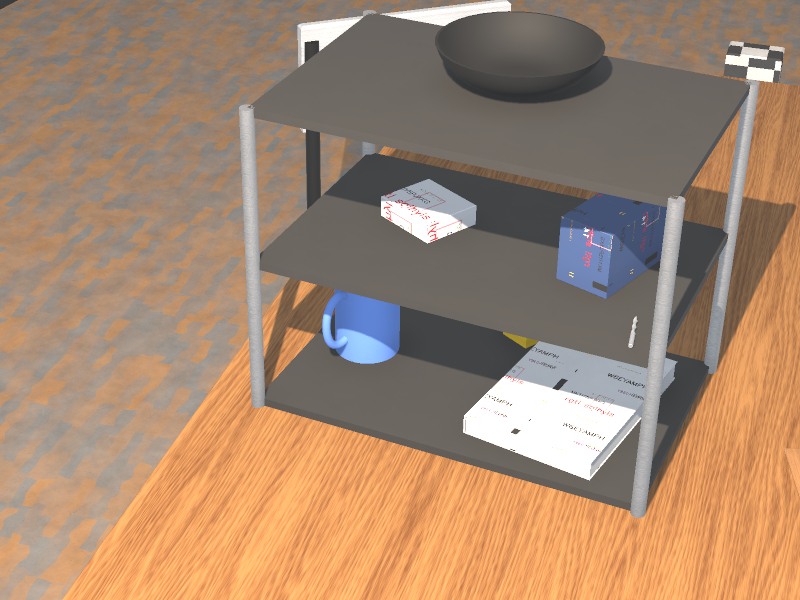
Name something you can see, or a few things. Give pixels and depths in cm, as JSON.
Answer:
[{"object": "bowl", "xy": [519, 52], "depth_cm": 174.0}, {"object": "box", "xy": [609, 243], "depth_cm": 163.5}]

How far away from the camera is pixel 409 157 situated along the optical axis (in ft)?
7.84

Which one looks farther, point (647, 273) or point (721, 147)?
point (721, 147)

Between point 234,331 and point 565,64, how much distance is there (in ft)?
6.32

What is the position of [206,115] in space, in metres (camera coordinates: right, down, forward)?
(-0.561, -0.535, 4.494)

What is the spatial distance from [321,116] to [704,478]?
0.58 meters

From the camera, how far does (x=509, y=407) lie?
5.823 feet

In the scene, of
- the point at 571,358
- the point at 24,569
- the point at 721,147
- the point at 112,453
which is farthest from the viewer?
the point at 112,453

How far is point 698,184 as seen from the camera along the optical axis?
232.8cm

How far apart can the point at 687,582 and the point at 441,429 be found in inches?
13.57

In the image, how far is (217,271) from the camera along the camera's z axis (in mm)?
3748

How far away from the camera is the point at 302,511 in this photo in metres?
1.67

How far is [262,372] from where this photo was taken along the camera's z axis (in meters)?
1.80

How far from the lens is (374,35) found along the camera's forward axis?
1.80 metres

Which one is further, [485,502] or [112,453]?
[112,453]

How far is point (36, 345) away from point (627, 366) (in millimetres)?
1943

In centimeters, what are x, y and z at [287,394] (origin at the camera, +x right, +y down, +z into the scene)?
(-13.3, 11.2, 183.2)

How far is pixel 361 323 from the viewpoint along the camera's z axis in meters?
1.86
